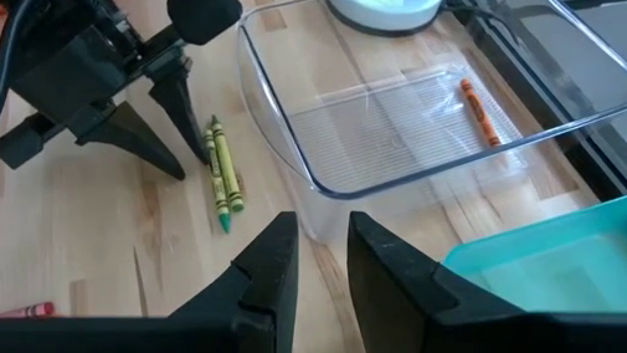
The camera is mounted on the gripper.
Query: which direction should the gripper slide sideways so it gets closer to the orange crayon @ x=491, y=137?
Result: right
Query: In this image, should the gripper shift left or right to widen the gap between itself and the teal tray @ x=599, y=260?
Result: left
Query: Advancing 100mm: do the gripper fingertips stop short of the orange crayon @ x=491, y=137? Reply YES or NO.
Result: YES.
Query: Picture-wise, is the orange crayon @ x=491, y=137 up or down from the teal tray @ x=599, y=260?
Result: up
